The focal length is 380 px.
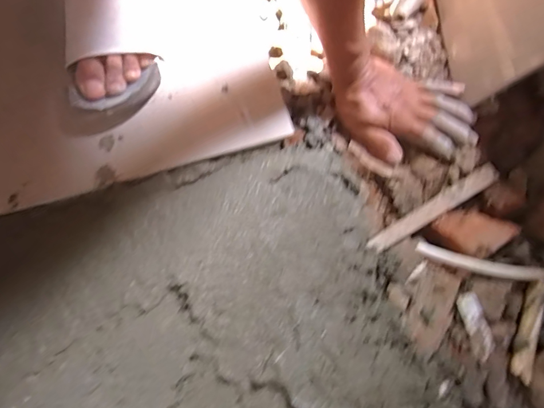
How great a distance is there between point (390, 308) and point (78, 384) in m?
0.299

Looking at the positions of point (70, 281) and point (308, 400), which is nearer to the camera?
point (308, 400)

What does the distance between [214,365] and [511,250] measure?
1.038 ft

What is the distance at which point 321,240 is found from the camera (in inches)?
14.91

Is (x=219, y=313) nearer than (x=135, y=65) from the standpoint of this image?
Yes

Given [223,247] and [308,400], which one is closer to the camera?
[308,400]

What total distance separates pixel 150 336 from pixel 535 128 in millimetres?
466

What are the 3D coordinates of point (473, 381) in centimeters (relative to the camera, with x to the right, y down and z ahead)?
(18.2, 16.1, 34.5)

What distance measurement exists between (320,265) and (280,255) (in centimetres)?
4.0

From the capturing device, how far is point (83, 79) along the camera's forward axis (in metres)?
0.410

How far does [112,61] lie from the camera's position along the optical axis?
0.407 meters

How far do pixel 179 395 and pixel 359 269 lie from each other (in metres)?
0.202

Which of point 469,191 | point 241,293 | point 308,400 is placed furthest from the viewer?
point 469,191

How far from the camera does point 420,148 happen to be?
419 millimetres

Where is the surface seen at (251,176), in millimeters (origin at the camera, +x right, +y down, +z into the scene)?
(-22, -29, 404)

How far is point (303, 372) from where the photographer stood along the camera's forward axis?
13.31 inches

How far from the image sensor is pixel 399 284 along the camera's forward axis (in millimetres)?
382

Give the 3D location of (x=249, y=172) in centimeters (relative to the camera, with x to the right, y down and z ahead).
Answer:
(-2.4, -3.3, 40.5)

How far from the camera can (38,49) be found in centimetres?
61.4

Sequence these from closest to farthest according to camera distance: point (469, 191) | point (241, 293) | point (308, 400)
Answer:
point (308, 400), point (241, 293), point (469, 191)

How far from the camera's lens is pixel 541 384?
0.343 meters

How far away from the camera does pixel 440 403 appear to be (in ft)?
1.089

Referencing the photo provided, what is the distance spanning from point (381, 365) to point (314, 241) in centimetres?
12.8
